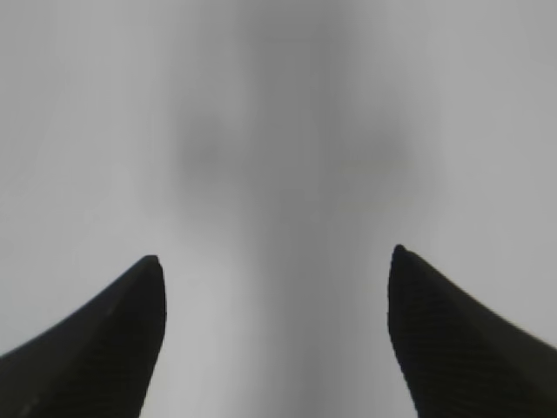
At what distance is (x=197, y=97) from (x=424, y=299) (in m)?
0.149

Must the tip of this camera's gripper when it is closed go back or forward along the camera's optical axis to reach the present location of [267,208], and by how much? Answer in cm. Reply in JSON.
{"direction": "forward", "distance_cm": 8.6}

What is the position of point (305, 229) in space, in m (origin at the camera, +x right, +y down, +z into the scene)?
(0.012, 0.018, 0.207)

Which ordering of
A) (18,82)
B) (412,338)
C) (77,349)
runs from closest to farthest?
(77,349)
(412,338)
(18,82)

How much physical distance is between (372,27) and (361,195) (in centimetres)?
8.2

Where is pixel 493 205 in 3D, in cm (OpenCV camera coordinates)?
(10.4, 0.6, 21.0)

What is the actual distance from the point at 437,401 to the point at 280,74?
0.158m

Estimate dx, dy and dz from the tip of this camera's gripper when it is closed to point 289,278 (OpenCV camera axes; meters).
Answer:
(0.006, 0.016, 0.086)

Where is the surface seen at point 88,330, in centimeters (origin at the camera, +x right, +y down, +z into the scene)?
(-3.6, 2.6, 8.1)

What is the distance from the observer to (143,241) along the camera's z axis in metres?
0.205

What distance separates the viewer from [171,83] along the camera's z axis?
0.205 metres

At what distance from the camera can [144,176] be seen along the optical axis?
0.671 ft

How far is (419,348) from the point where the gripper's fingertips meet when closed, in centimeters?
4.1

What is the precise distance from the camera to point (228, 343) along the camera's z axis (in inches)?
8.13

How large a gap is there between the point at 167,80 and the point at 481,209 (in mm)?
165

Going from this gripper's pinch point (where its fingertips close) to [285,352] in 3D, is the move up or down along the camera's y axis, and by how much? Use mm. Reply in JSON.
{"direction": "down", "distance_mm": 52}

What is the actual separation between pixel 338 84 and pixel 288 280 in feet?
0.323

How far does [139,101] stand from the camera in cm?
20.5

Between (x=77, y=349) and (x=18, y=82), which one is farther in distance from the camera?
(x=18, y=82)

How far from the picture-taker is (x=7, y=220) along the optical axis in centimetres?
20.3

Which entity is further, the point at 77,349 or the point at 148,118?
the point at 148,118

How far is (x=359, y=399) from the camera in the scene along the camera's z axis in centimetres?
20.9

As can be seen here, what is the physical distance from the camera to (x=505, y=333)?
80 millimetres

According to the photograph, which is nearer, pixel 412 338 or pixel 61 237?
pixel 412 338

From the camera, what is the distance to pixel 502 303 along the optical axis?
0.691 ft

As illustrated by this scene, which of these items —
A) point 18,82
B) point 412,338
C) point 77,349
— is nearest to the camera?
point 77,349

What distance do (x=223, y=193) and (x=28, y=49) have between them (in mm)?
114
